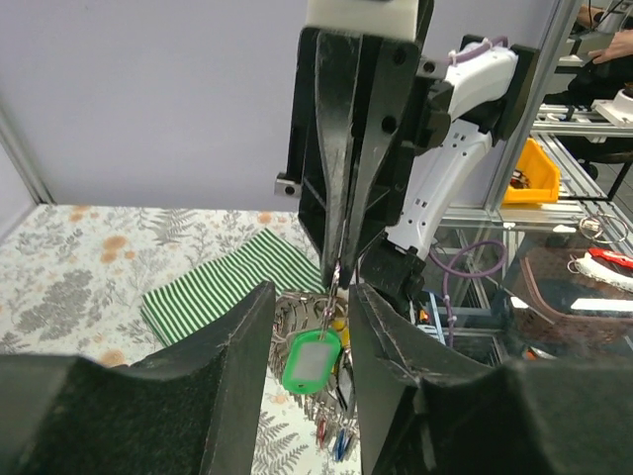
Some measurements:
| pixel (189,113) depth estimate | 0.756 m |
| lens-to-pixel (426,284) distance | 0.687 m |
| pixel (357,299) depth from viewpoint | 0.124 m |
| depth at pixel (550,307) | 0.646 m |
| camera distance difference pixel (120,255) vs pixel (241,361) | 0.651 m |
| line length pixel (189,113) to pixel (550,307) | 0.752 m |
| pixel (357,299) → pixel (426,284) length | 0.594 m |
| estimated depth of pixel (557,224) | 0.820 m |
